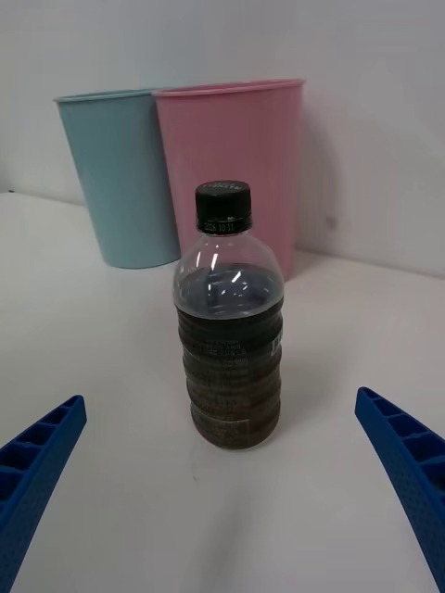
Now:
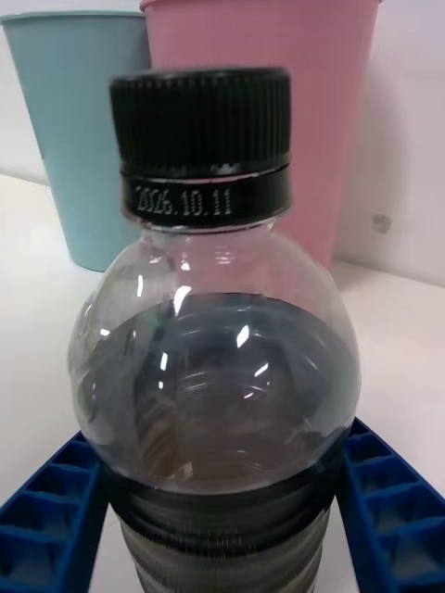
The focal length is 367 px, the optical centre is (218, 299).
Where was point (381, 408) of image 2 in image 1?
[317, 340]
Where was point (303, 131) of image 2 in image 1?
[258, 170]
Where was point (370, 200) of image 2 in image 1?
[320, 206]
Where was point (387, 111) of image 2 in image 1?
[325, 144]
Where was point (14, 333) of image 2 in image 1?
[74, 312]
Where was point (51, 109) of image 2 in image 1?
[91, 158]
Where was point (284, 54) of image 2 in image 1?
[241, 128]
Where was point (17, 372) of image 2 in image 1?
[82, 335]
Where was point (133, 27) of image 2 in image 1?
[146, 103]
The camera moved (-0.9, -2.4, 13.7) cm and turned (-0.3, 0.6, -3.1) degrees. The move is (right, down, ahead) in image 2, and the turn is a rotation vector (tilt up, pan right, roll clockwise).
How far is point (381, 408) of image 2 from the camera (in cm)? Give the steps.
In image 1: (317, 340)
Lens distortion: small
Corrected for the turn = (317, 340) rotated by (0.3, -0.6, 3.1) degrees = (311, 343)
Shift in x = 311 - 381 = -70 px
Pixels from centre = 311 - 218 = 93 px
Depth = (focal length × move right - pixels from centre × move ahead) / shift = (367 × (-0.9) - 93 × 13.7) / (-70) = (-330.3 - 1274.1) / (-70) = -1604.4 / (-70) = 22.9 cm
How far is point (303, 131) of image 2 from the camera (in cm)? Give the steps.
In image 1: (258, 170)
Lens distortion: small
Corrected for the turn = (258, 170) rotated by (0.3, -0.6, 3.1) degrees = (261, 170)
Shift in x = 261 - 303 = -42 px
Pixels from centre = 261 - 218 = 43 px
Depth = (focal length × move right - pixels from centre × move ahead) / shift = (367 × (-0.9) - 43 × 13.7) / (-42) = (-330.3 - 589.1) / (-42) = -919.4 / (-42) = 21.9 cm
